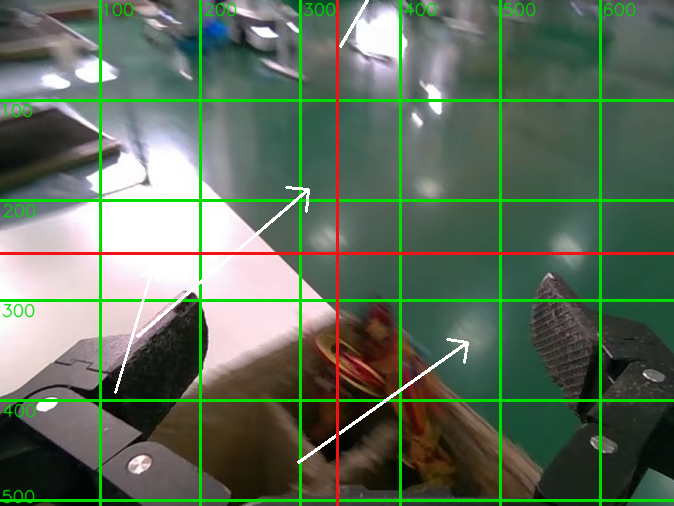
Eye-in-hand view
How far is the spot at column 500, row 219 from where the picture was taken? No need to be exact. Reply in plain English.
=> The spot at column 500, row 219 lies at roughly 7 ft from the camera.
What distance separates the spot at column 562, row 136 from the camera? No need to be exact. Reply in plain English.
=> Seen from the camera, the spot at column 562, row 136 lies at a depth of 9 ft.
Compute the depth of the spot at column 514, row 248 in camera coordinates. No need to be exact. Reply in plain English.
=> The spot at column 514, row 248 has a depth from the camera of 6 ft.
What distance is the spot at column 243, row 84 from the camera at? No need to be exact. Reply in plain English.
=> The spot at column 243, row 84 is at a depth of 12 ft.
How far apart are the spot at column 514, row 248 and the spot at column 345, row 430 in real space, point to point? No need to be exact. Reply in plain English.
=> The direct distance between the spot at column 514, row 248 and the spot at column 345, row 430 works out to 6 ft.
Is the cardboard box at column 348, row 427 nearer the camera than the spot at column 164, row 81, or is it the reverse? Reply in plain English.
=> Between the cardboard box at column 348, row 427 and the spot at column 164, row 81, the one that comes first in depth is the cardboard box at column 348, row 427.
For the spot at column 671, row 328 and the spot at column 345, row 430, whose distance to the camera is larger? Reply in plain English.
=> Between the spot at column 671, row 328 and the spot at column 345, row 430, the greater distance from the camera belongs to the spot at column 671, row 328.
